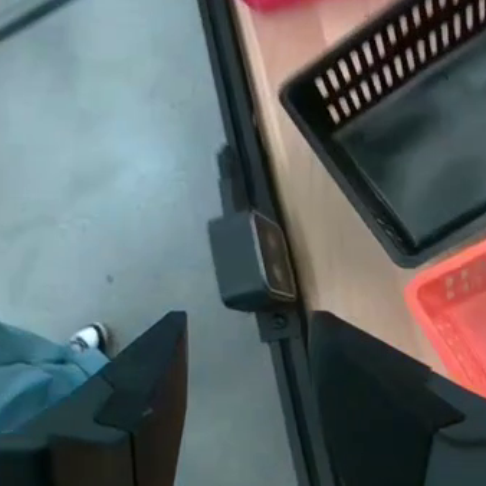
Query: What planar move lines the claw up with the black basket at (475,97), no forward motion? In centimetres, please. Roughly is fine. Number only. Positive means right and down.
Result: (13, -5)
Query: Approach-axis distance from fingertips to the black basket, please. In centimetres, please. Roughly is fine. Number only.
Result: 17
